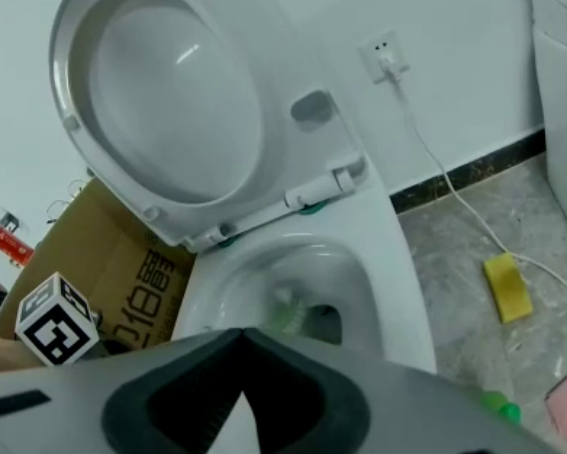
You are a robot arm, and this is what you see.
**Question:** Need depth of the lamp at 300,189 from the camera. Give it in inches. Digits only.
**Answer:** no lamp visible

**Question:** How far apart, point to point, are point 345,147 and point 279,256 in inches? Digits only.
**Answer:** 7.9

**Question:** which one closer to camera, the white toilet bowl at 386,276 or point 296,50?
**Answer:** point 296,50

